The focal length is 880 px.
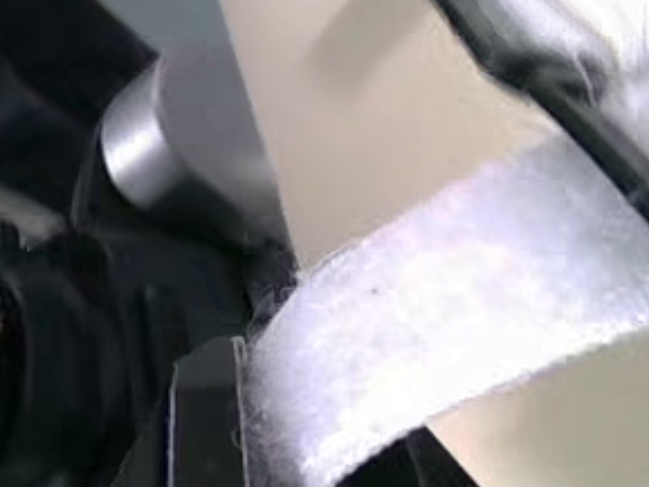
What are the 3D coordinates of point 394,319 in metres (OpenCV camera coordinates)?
(0.005, 0.006, 0.072)

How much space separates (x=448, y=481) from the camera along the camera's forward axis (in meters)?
0.070

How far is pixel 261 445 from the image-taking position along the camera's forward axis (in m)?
0.071

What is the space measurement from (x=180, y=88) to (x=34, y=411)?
0.610 feet

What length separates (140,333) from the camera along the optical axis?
11.48 inches

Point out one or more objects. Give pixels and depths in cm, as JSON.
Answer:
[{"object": "white strap", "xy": [477, 301], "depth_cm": 6.9}]

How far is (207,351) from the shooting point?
3.09 inches

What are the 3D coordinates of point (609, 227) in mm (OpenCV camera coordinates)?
(21, -1, 67)

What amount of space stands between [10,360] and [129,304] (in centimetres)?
5.8

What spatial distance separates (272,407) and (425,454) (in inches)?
0.51

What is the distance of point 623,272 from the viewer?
6.6cm

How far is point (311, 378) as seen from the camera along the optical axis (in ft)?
0.237

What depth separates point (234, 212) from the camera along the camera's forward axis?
38.9 cm

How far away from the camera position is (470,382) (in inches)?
2.70
